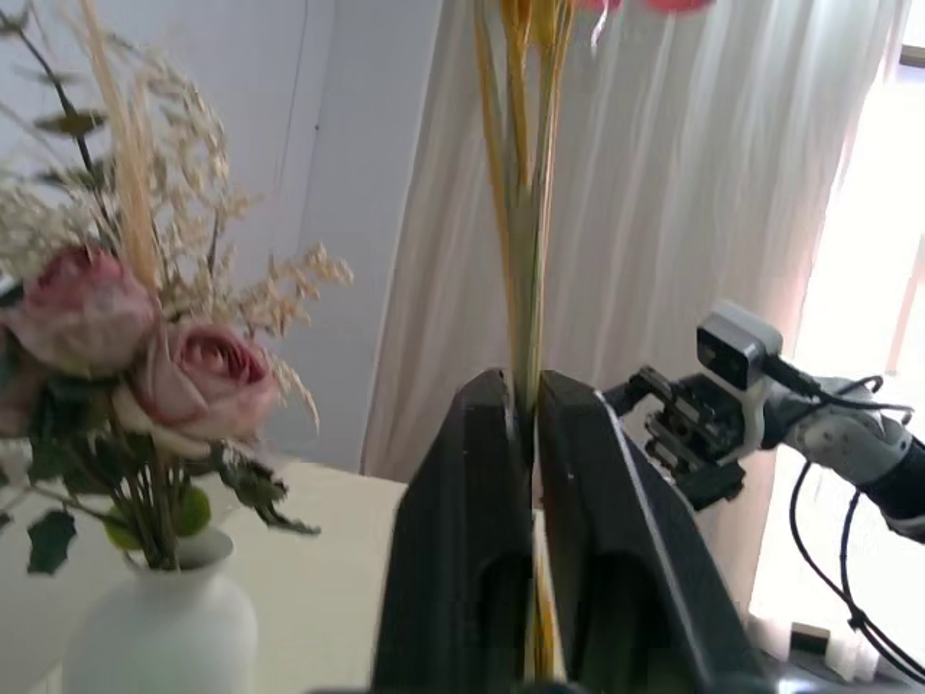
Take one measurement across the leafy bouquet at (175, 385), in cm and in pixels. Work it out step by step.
Physical size ≈ 20.9 cm
Edges: (175, 71), (175, 568)
Size in the image = 568 - 71 = 497 px
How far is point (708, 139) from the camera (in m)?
1.25
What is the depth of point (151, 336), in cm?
19.3
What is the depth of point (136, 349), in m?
0.19
